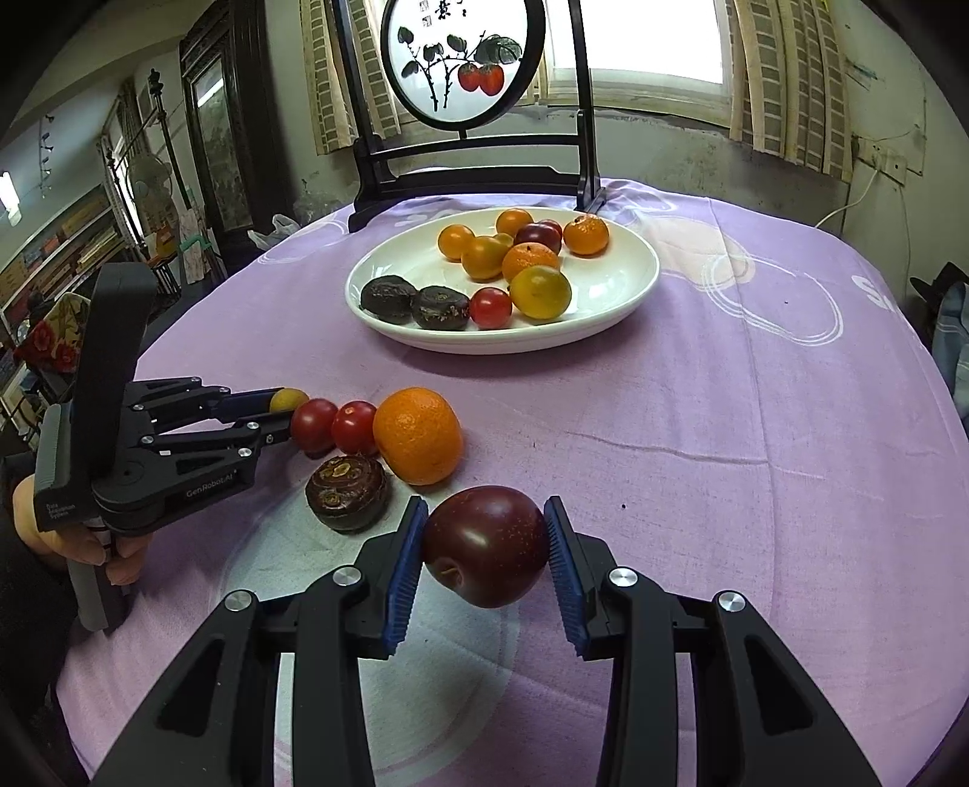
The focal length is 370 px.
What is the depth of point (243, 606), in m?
0.059
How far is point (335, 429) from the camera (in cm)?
18.5
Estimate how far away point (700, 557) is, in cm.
13.6
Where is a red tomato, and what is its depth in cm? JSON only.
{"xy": [489, 307], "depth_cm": 23.6}
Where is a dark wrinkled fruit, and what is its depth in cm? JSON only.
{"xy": [439, 307], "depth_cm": 24.1}
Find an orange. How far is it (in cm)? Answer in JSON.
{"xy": [418, 438], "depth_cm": 15.9}
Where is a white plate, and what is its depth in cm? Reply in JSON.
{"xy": [610, 283], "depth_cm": 28.4}
